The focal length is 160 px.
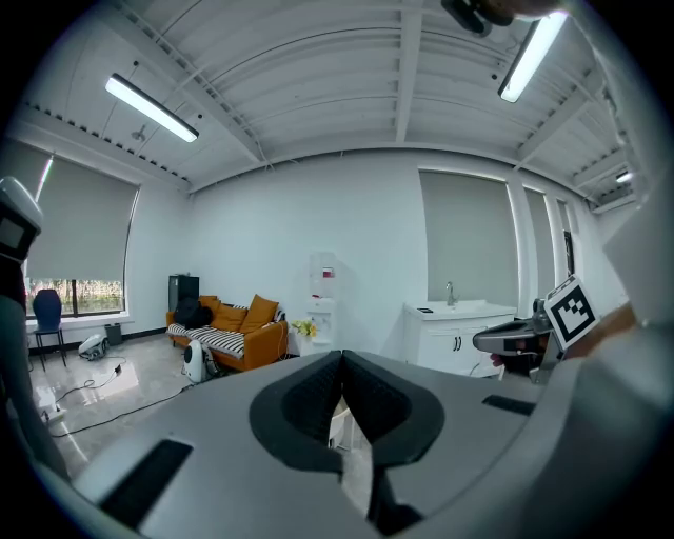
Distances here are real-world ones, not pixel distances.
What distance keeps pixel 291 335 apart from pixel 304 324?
1023 millimetres

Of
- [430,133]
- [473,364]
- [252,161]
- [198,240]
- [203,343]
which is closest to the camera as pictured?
[473,364]

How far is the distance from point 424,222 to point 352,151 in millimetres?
1324

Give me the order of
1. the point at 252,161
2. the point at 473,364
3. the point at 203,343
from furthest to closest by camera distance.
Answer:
the point at 252,161, the point at 203,343, the point at 473,364

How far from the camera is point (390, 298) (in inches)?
64.96

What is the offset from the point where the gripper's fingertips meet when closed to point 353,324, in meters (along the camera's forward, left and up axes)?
(1.599, -0.140, -0.547)

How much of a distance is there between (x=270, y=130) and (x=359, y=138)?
3.693ft

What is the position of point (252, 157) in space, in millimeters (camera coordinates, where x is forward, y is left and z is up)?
(1723, 1183, 1534)

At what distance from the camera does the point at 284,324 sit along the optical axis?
1.78m

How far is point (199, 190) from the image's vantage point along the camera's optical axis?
236.2cm

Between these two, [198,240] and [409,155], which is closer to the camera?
[409,155]

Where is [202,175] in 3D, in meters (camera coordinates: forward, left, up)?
(2.119, 2.516, 1.757)

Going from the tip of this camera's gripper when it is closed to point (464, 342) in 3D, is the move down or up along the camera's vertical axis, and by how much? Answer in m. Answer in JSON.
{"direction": "down", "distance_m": 0.549}

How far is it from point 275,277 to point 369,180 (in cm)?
165.6

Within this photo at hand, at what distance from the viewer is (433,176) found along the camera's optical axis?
5.317 ft

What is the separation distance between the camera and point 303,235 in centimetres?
186.8

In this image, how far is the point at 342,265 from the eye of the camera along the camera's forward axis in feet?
5.79

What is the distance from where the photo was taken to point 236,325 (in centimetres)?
170.1

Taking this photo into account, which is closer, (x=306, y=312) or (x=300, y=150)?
(x=306, y=312)

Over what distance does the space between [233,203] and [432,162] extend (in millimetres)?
2905

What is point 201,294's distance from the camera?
217.6 centimetres

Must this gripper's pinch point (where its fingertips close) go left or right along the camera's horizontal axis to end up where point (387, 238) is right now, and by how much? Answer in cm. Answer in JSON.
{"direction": "right", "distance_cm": 50.7}

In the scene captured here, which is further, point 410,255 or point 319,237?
point 319,237

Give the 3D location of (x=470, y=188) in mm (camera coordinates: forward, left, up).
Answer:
(1525, -1619, 1020)

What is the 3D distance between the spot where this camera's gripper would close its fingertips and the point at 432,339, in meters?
1.35

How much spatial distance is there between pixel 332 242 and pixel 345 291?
57.1 cm

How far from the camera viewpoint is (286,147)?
1.81m
